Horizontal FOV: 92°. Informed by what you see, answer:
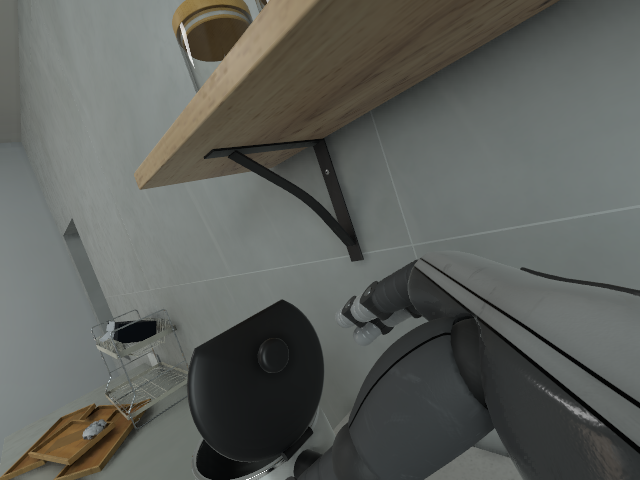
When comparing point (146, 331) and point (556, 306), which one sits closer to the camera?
point (556, 306)

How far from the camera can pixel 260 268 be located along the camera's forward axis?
2.191ft

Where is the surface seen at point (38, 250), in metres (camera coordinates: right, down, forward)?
(-2.169, 0.081, 2.387)

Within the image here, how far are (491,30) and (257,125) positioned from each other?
22.0 centimetres

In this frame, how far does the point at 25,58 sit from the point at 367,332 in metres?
2.21

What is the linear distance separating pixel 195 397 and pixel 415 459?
0.17m

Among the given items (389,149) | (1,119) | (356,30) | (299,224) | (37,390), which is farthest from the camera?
(37,390)

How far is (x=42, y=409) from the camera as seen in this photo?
2.26m

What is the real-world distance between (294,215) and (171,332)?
0.88m

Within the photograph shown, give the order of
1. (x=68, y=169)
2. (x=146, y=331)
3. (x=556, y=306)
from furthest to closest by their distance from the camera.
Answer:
1. (x=68, y=169)
2. (x=146, y=331)
3. (x=556, y=306)

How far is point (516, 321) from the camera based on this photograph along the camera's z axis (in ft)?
0.21

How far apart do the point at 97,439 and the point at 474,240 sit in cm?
124.5

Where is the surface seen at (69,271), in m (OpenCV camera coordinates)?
(-2.016, 0.253, 2.493)

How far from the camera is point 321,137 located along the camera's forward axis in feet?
1.44

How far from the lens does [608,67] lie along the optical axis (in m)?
0.24

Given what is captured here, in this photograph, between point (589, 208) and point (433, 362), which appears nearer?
point (433, 362)

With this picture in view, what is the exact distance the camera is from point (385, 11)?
0.18 metres

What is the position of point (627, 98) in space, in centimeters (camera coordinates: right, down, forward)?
(24.2, -11.1, 24.3)

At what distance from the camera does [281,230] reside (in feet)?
1.91

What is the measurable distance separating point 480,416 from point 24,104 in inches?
107.56

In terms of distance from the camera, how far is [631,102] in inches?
9.55

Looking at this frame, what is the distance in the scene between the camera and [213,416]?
205 mm
